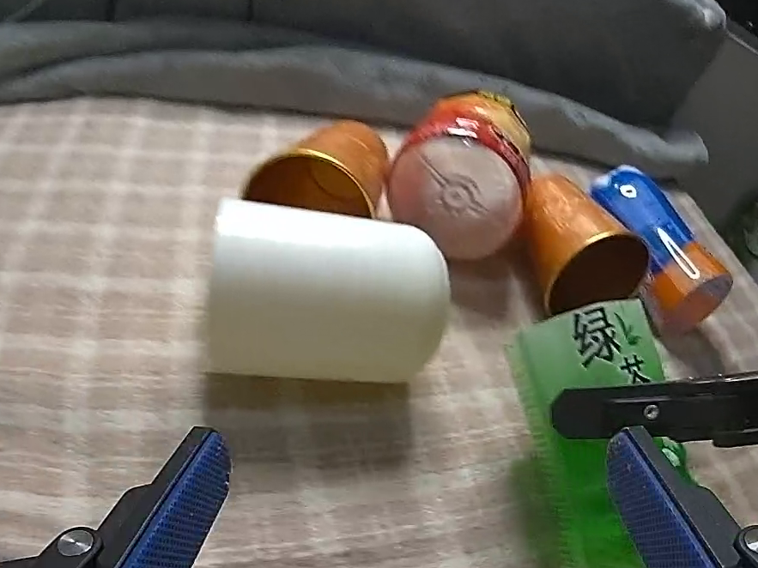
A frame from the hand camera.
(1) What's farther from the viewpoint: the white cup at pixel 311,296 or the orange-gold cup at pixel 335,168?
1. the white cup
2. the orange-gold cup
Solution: 2. the orange-gold cup
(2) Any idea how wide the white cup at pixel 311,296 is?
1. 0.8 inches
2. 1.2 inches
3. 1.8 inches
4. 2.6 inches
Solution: 4. 2.6 inches
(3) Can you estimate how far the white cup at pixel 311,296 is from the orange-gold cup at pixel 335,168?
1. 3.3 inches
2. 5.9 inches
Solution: 1. 3.3 inches
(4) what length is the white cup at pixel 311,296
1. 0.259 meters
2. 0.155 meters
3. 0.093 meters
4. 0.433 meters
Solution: 3. 0.093 meters
